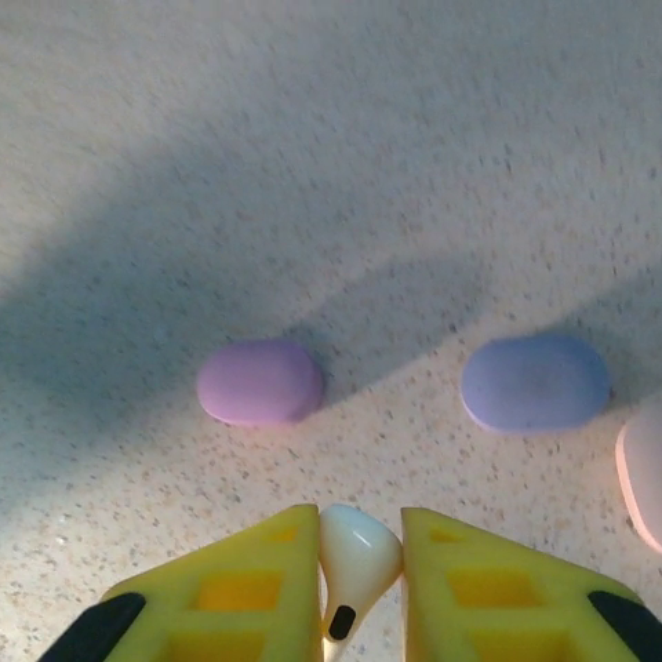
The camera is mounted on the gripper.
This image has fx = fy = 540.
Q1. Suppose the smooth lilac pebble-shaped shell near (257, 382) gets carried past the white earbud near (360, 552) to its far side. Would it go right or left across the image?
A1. right

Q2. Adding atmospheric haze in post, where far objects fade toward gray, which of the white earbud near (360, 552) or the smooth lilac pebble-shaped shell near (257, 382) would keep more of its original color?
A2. the white earbud

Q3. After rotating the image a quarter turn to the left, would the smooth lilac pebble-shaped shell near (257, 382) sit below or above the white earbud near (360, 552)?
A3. below

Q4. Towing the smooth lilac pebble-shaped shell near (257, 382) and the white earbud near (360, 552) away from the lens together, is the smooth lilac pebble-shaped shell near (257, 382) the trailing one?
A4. no

